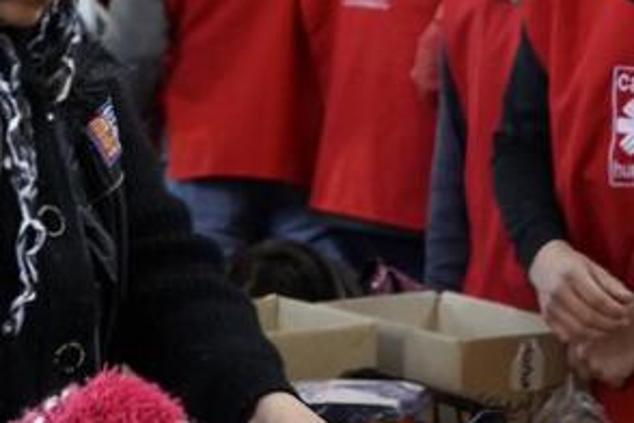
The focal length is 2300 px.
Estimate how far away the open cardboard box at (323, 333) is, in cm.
285.9
